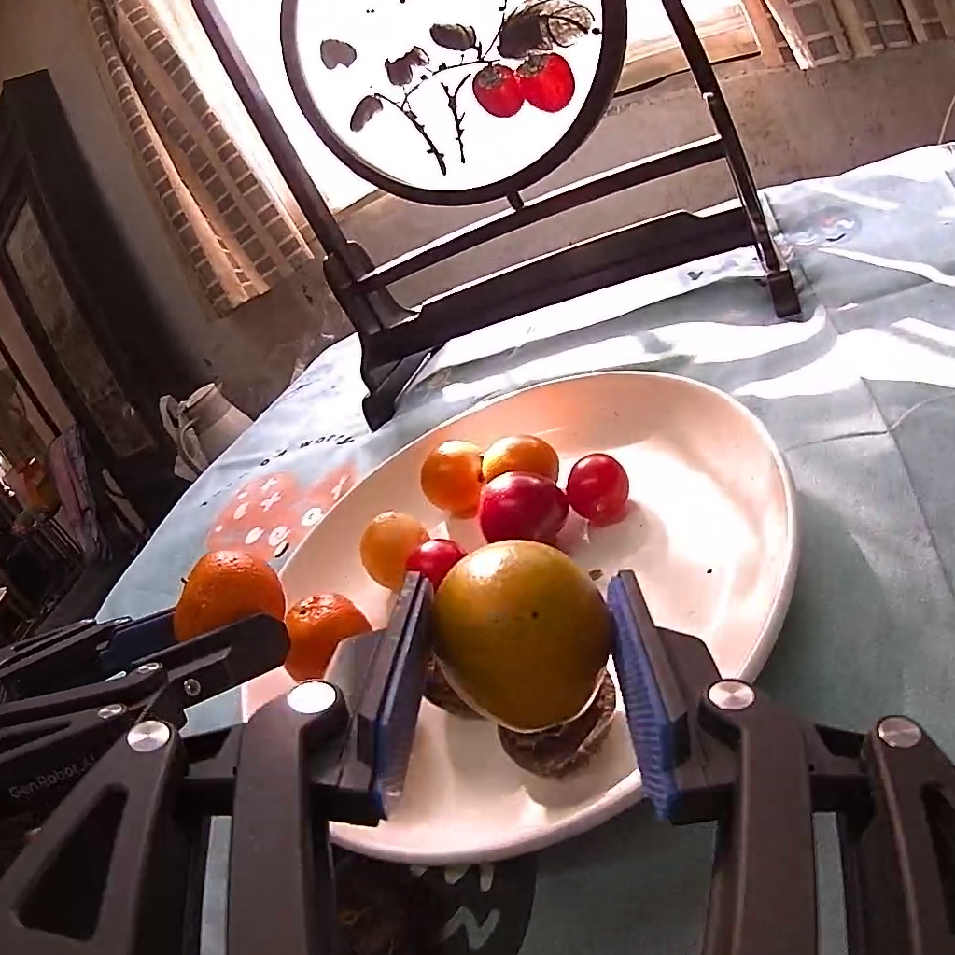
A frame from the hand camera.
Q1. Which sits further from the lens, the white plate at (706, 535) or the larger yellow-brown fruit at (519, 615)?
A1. the white plate

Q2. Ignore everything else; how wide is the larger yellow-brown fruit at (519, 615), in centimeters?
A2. 3.8cm

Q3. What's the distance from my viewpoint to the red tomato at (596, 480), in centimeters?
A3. 25.0cm

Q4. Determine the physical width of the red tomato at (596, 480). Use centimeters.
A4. 2.7cm

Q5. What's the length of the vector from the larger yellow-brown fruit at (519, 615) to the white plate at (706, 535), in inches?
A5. 5.4in

